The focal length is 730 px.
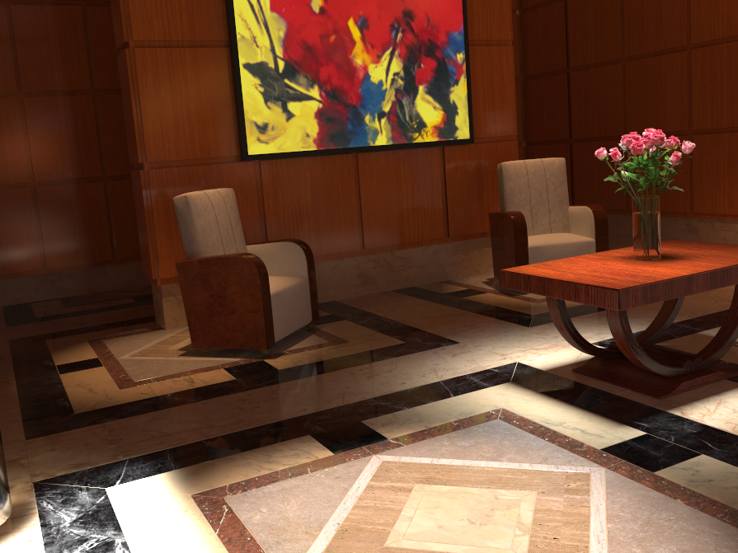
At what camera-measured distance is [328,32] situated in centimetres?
532

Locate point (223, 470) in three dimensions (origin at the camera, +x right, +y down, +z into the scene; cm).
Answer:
(-54, 72, 272)

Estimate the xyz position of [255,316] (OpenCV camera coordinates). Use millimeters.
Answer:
(-653, 231, 4193)

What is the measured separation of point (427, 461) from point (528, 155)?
703 cm

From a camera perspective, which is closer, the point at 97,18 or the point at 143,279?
the point at 97,18

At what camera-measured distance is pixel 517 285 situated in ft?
10.9

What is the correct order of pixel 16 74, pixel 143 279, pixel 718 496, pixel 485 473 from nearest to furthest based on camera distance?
pixel 718 496 → pixel 485 473 → pixel 16 74 → pixel 143 279

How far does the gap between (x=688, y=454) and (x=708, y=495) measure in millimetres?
304

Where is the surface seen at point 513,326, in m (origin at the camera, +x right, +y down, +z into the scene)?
(0.88, 0.31, 4.49)

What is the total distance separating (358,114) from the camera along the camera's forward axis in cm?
551

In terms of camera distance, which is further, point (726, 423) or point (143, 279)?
point (143, 279)

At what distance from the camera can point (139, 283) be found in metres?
7.14

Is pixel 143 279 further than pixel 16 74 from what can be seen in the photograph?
Yes

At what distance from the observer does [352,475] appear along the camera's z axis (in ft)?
8.53

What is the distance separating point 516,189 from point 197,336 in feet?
9.16

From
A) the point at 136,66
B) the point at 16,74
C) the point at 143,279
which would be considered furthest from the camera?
the point at 143,279

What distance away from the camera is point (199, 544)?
86.9 inches

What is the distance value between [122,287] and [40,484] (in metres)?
4.56

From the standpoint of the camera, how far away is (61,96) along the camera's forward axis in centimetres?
659

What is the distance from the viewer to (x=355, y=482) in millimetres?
2541

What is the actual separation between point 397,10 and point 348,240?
181cm

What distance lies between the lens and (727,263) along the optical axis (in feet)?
10.3

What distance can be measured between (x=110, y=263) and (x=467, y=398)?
15.6 feet
